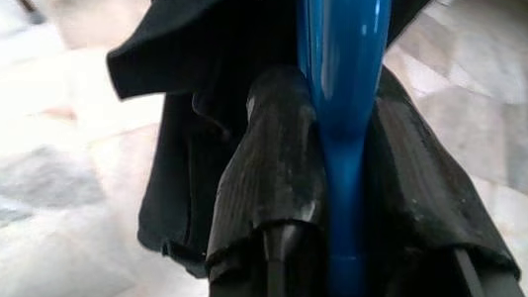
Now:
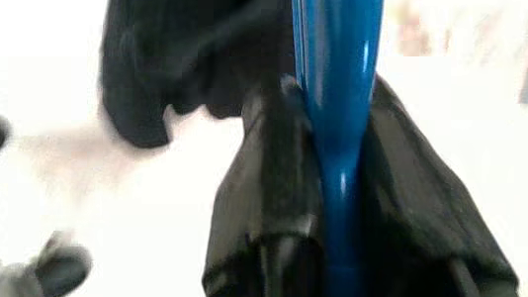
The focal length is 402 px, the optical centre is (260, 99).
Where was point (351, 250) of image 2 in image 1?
on the gripper
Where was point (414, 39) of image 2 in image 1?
hidden
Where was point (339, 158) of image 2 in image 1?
on the gripper
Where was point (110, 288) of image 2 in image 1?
out of view
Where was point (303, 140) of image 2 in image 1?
on the gripper
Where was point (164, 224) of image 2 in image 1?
out of view
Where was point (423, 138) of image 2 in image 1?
on the gripper
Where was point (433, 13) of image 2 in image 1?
hidden
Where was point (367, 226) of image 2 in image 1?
on the gripper
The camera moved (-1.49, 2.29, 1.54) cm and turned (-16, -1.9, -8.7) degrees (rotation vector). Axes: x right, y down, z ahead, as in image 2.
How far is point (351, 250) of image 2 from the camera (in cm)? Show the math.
In image 1: it moves with the camera, so can't triangulate
Depth by eye ~ 6.2 cm
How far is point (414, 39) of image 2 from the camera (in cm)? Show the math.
In image 1: hidden, so can't triangulate
Depth by eye ~ 99.6 cm
